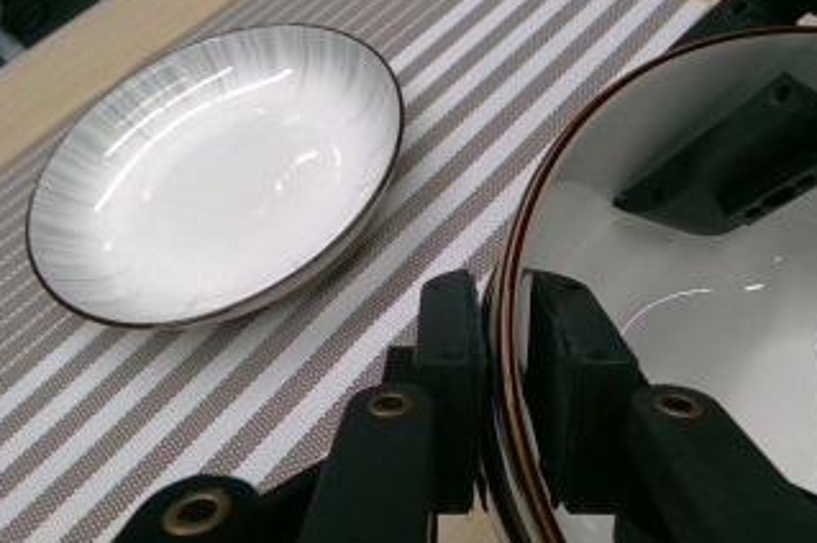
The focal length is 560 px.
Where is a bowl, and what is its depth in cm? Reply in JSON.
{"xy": [213, 183], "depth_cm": 28.0}
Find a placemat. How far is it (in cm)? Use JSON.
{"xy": [75, 413], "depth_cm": 23.4}
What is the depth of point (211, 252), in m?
0.257
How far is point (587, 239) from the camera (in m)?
0.124
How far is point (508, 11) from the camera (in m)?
0.321
